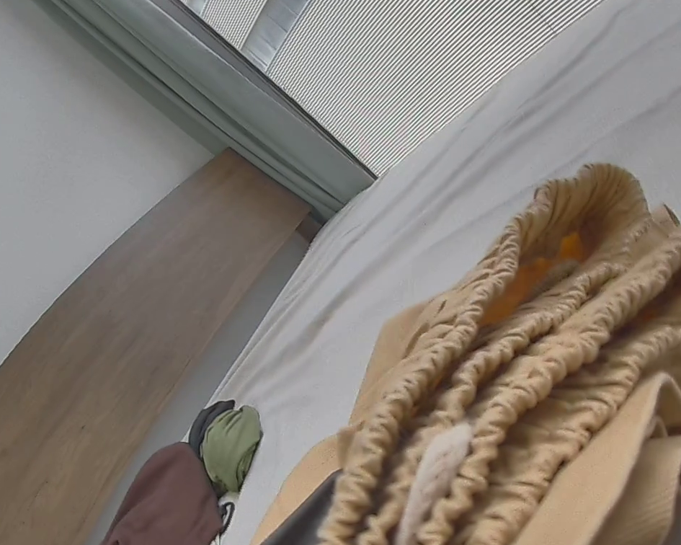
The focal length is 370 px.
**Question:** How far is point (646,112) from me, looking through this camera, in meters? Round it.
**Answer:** 0.21 m

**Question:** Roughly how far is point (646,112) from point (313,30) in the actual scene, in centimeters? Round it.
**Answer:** 110 cm

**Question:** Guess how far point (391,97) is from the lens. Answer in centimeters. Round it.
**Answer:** 108 cm

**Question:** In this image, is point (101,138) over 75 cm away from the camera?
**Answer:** yep

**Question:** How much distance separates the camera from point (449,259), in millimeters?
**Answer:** 337 mm

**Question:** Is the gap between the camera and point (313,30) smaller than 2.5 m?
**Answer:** yep

